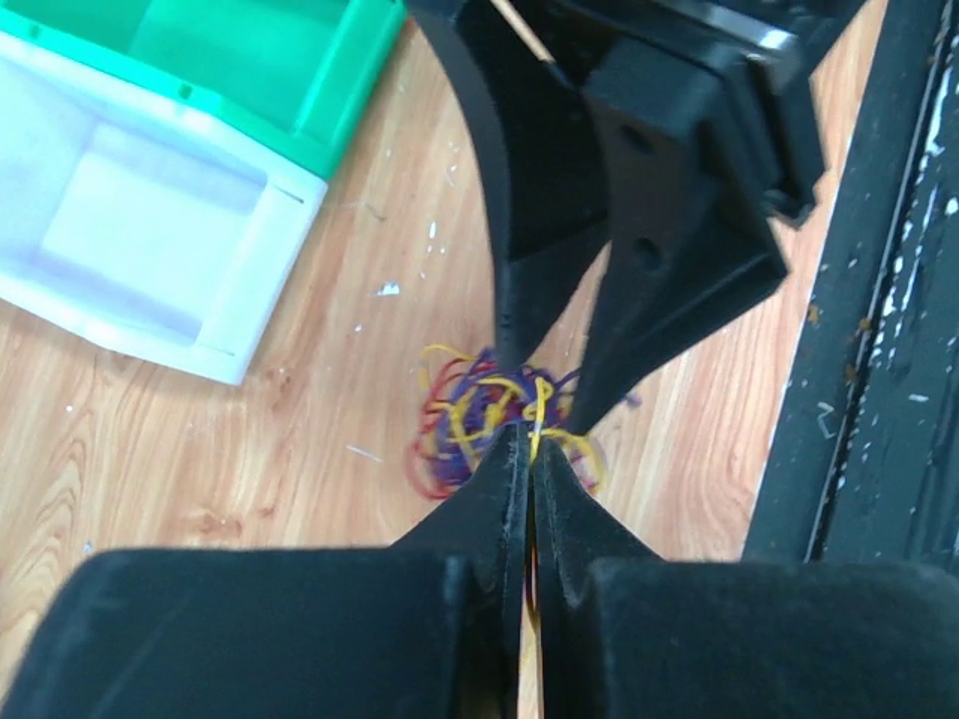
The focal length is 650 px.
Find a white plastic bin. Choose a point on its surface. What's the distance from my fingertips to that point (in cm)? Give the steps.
Where the fingertips would meet: at (531, 447), depth ~ 14.9 cm
White plastic bin: at (84, 198), depth ~ 39.1 cm
Forward = object depth - fingertip depth = 39.1 - 14.9 = 24.2 cm
Right of the fingertips ~ -27.4 cm
Down from the fingertips ~ -12.1 cm
Straight-line distance = sqrt(forward**2 + right**2 + down**2) = sqrt(24.2**2 + (-27.4)**2 + (-12.1)**2) = 38.5 cm
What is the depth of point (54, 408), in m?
0.384
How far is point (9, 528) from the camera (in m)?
0.380
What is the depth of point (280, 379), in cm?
37.2
